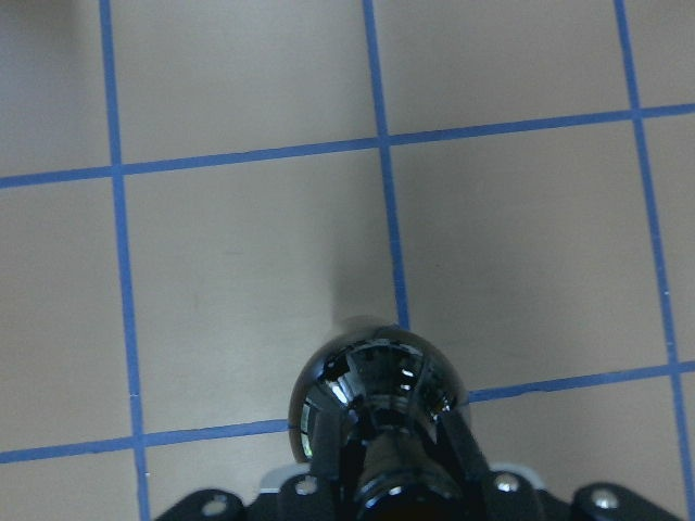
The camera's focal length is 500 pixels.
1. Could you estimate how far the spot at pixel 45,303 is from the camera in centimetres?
44.0 cm
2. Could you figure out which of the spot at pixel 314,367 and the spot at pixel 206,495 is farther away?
the spot at pixel 314,367
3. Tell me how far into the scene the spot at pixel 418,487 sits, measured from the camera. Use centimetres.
10.9 cm
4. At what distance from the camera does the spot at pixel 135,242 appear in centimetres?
44.8 cm
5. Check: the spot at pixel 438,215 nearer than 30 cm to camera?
no
